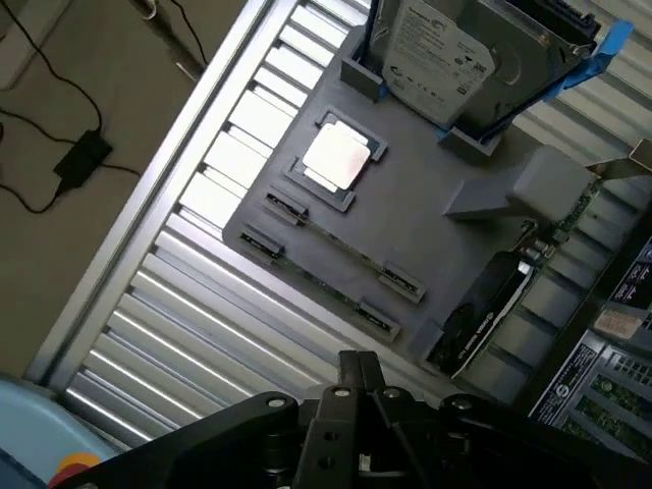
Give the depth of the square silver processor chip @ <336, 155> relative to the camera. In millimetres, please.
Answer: approximately 308 millimetres
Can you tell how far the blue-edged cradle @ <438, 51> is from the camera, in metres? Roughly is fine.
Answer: approximately 0.23 metres
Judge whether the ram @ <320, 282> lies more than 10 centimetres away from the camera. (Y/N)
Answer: Y
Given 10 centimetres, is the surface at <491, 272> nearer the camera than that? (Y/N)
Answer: N
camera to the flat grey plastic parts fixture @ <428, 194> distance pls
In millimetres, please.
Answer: approximately 321 millimetres
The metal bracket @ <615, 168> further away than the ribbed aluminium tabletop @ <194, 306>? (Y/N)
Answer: N
